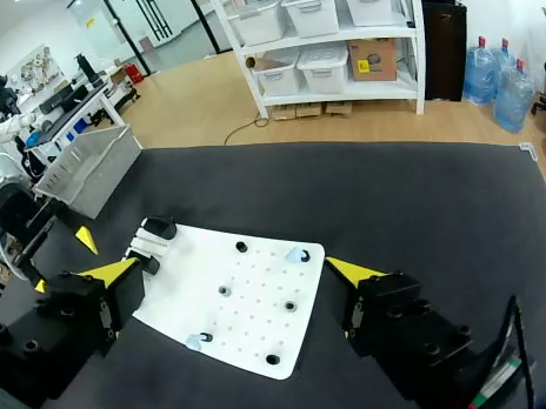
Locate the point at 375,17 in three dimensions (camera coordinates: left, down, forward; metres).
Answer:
(-0.611, -0.984, 0.986)

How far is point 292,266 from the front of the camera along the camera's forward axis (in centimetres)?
27.9

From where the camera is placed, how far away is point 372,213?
29.4cm

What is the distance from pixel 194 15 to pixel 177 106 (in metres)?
1.65

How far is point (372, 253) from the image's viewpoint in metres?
0.27

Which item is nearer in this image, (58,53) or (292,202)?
(292,202)

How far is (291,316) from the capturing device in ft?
0.80

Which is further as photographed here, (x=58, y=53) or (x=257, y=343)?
(x=58, y=53)

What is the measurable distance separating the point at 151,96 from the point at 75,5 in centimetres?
279.8

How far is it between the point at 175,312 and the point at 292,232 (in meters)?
0.18

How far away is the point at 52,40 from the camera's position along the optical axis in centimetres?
225.9

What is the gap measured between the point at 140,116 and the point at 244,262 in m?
2.97

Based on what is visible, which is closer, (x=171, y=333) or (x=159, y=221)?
(x=171, y=333)

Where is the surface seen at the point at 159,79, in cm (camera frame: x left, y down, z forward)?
(176.4, -196.8, 327.3)

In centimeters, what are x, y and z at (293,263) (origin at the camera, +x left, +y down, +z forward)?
(-2.4, 6.8, 28.1)

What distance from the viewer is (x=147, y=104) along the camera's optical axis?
2.77m

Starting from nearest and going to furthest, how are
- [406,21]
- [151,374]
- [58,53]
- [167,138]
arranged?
[151,374]
[406,21]
[167,138]
[58,53]

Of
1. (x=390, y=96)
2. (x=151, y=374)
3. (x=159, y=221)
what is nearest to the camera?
(x=151, y=374)

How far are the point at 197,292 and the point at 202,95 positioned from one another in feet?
8.22

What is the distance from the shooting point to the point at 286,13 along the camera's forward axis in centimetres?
118.4

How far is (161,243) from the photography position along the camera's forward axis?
13.70 inches

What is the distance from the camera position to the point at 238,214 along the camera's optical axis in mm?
353

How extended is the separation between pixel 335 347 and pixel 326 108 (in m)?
1.67
